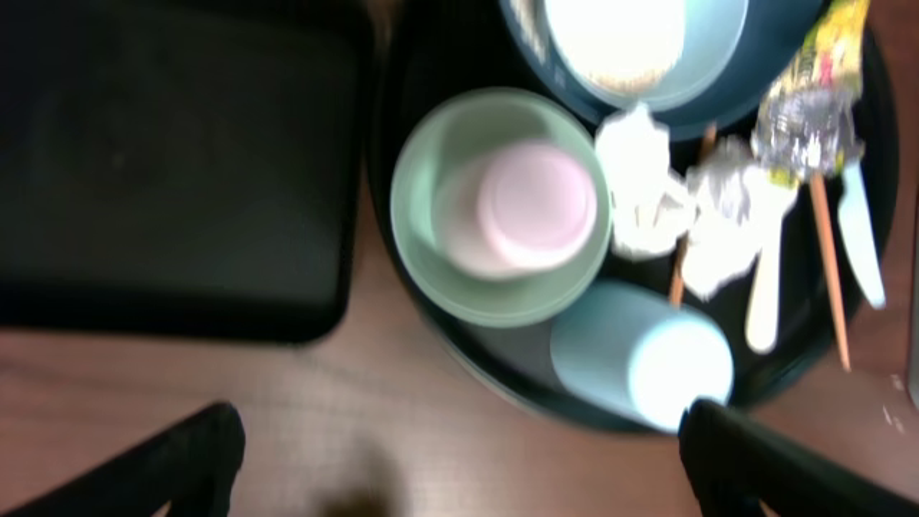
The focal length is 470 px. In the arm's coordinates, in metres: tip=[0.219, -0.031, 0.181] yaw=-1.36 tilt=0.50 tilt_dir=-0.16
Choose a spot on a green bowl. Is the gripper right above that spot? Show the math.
Green bowl: at (432, 244)
Spot straight below the gripper: (400, 314)
Offset right in the picture ≈ 0.014 m
Offset up in the picture ≈ 0.042 m
Picture right, in the arm's axes = (cos(yaw), sin(yaw)) = (cos(-1.36), sin(-1.36)) = (0.209, -0.978)
Picture up, in the arm's axes = (-sin(yaw), cos(yaw)) = (0.978, 0.209)
Move = offset right × picture right + offset up × picture up = 0.014 × (0.209, -0.978) + 0.042 × (0.978, 0.209) = (0.044, -0.005) m
Target = tip + move = (0.219, -0.031) + (0.044, -0.005) = (0.263, -0.036) m
Distance to move = √(0.044² + (-0.005)²) = 0.044 m
Lined up (within 0.02 m)? 0.044 ≥ 0.02, so no
